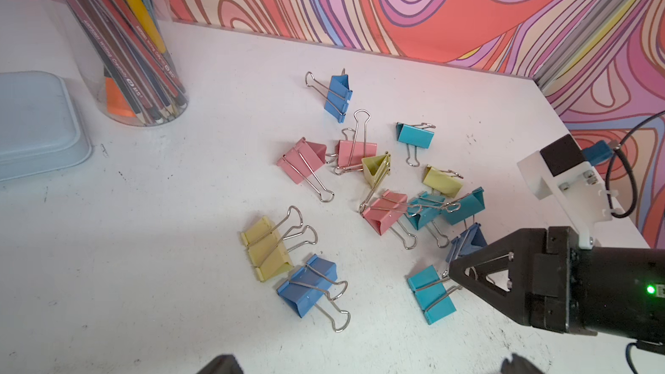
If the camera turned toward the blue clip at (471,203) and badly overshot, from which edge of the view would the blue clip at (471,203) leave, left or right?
left
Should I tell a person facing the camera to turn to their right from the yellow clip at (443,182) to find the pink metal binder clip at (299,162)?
yes
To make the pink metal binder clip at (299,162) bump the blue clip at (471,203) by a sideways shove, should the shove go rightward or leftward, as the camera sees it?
rightward
